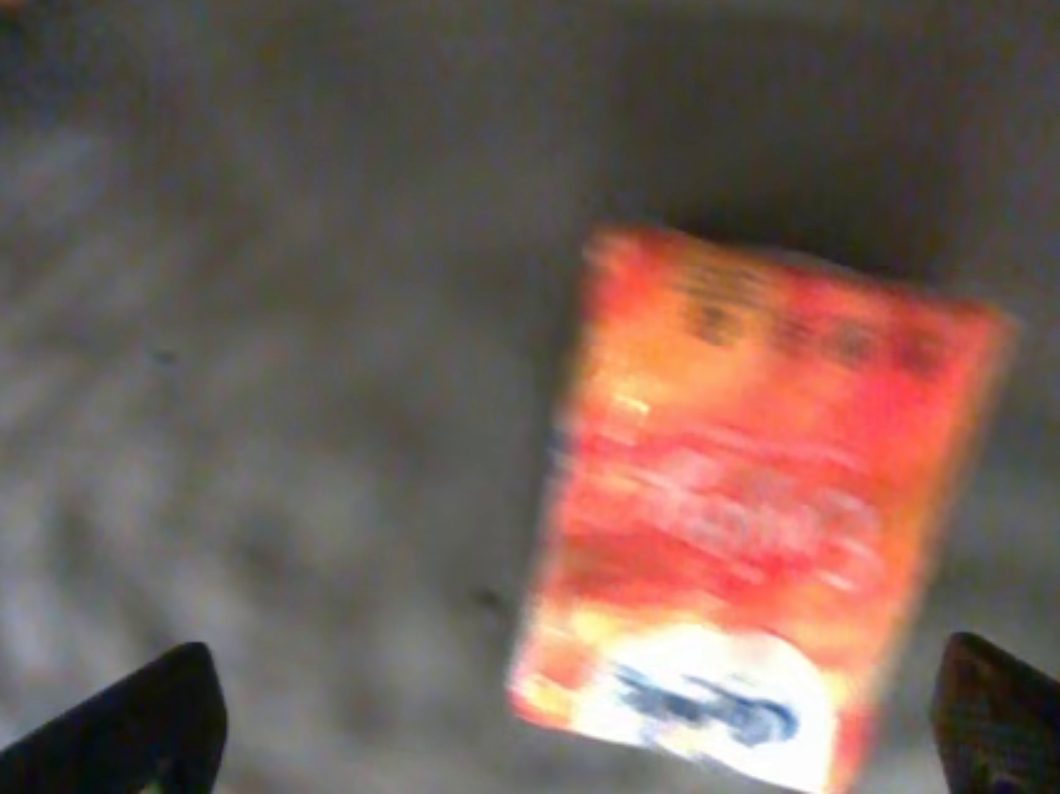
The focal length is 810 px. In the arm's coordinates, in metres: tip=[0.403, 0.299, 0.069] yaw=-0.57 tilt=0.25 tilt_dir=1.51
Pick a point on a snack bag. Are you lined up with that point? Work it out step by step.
Snack bag: at (772, 409)
Going straight down, the gripper lands at: (593, 609)
Error right in the picture ≈ 0.022 m
Error up in the picture ≈ 0.030 m
Picture right, in the arm's axes = (cos(yaw), sin(yaw)) = (cos(-0.57), sin(-0.57)) = (0.842, -0.540)
Picture up, in the arm's axes = (-sin(yaw), cos(yaw)) = (0.540, 0.842)
Move = error right × picture right + error up × picture up = 0.022 × (0.842, -0.540) + 0.030 × (0.540, 0.842) = (0.035, 0.013) m
Target = tip + move = (0.403, 0.299) + (0.035, 0.013) = (0.438, 0.312) m
Length of the move = √(0.035² + 0.013²) = 0.037 m
Lined up (within 0.02 m)? 0.037 ≥ 0.02, so no
